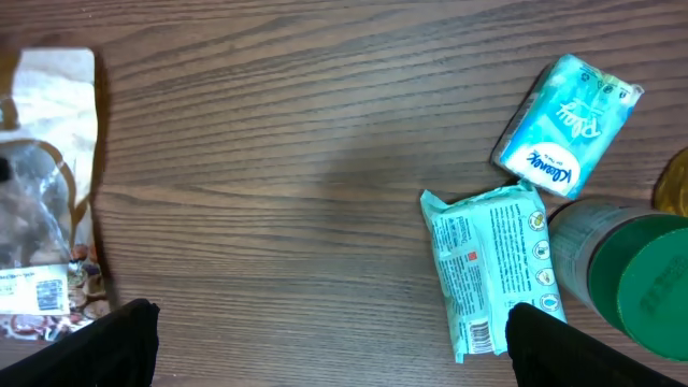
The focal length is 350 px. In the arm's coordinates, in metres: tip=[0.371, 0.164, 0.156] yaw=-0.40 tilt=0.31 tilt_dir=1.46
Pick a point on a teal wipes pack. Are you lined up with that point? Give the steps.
Teal wipes pack: pixel (488, 230)
Where the gripper would land: (362, 210)
Offset right in the image ≈ 0.080 m
Offset up in the image ≈ -0.005 m
Image right, in the arm's axes = (cos(yaw), sin(yaw)) = (cos(-0.40), sin(-0.40)) = (0.921, -0.389)
Image up, in the arm's axes = (-sin(yaw), cos(yaw)) = (0.389, 0.921)
Move = offset right × image right + offset up × image up = 0.080 × (0.921, -0.389) + (-0.005) × (0.389, 0.921) = (0.072, -0.036) m
Target = tip + move = (0.371, 0.164) + (0.072, -0.036) = (0.443, 0.128) m
Length of the move = √(0.072² + (-0.036)²) = 0.080 m
Lined up (within 0.02 m)? 0.080 ≥ 0.02, so no
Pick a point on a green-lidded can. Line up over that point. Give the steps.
Green-lidded can: pixel (619, 245)
Where the gripper would land: (362, 210)
Offset right in the image ≈ 0.129 m
Offset up in the image ≈ -0.001 m
Image right, in the arm's axes = (cos(yaw), sin(yaw)) = (cos(-0.40), sin(-0.40)) = (0.921, -0.389)
Image up, in the arm's axes = (-sin(yaw), cos(yaw)) = (0.389, 0.921)
Move = offset right × image right + offset up × image up = 0.129 × (0.921, -0.389) + (-0.001) × (0.389, 0.921) = (0.118, -0.051) m
Target = tip + move = (0.371, 0.164) + (0.118, -0.051) = (0.489, 0.113) m
Length of the move = √(0.118² + (-0.051)²) = 0.129 m
Already lined up (within 0.02 m)? 0.129 ≥ 0.02, so no
